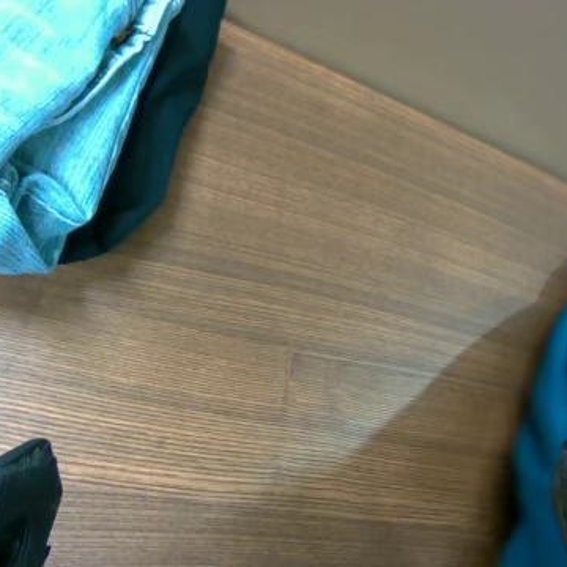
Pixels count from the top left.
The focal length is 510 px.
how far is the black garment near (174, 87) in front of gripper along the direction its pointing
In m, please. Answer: 0.29
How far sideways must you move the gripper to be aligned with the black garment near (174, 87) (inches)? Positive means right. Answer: -4
